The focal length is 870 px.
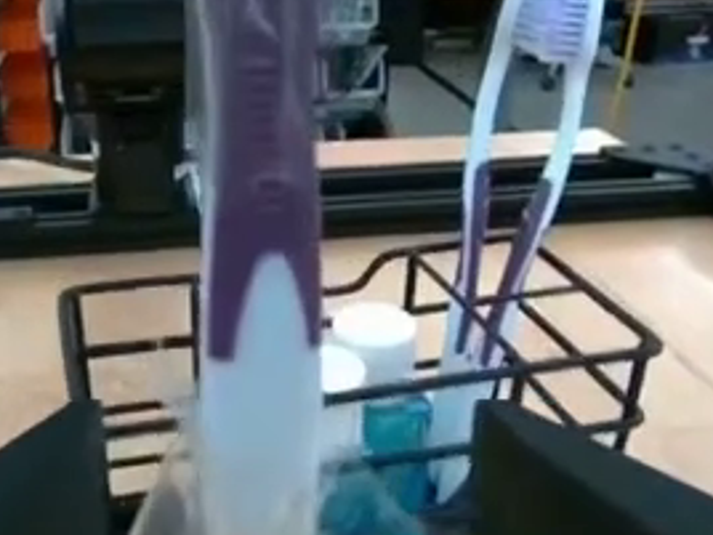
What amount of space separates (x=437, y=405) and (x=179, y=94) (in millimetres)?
299

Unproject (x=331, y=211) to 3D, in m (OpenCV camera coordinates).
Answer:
(-0.018, -0.034, 0.532)

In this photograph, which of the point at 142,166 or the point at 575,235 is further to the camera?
the point at 575,235

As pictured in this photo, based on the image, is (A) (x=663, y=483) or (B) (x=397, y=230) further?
(B) (x=397, y=230)

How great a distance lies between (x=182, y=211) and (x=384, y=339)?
30.6 centimetres

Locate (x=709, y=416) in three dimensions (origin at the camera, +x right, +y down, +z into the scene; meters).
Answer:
(0.147, 0.064, 0.395)

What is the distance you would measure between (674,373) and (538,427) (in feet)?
1.148

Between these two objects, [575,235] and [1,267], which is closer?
[1,267]

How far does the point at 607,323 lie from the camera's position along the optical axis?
1.517 feet

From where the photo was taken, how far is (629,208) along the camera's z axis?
0.587 m

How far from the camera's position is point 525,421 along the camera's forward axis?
100 mm

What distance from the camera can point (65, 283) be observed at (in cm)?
46.2

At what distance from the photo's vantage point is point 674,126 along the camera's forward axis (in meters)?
3.433

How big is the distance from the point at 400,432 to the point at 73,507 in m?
0.153

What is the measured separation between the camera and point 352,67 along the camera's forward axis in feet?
7.264

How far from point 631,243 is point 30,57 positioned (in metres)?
2.136

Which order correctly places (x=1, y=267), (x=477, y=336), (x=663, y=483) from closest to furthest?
(x=663, y=483) < (x=477, y=336) < (x=1, y=267)

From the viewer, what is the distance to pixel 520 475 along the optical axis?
0.095m

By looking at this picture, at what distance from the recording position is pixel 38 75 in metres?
2.329

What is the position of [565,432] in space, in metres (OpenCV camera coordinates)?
(0.022, 0.018, 0.097)

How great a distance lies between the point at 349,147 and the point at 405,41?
9.503ft

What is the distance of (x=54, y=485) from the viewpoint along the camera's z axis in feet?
0.250

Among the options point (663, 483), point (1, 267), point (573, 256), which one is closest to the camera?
point (663, 483)
